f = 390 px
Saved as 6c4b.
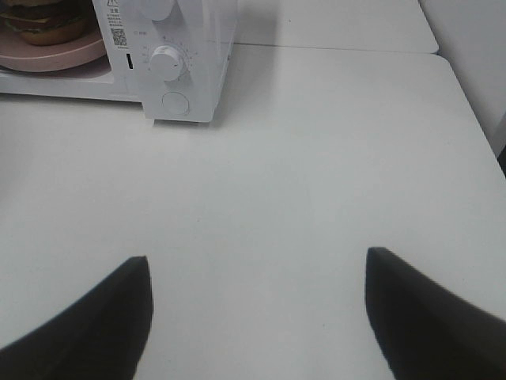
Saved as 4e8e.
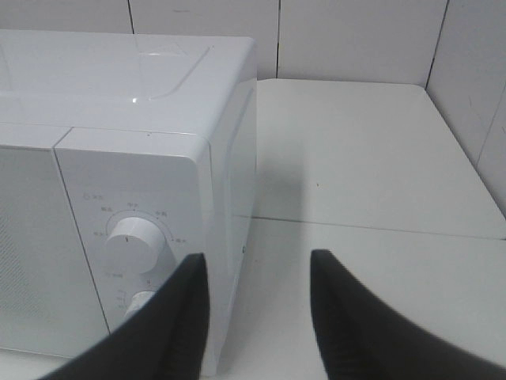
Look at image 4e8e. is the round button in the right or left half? Left.
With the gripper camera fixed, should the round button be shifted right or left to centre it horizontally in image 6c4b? Right.
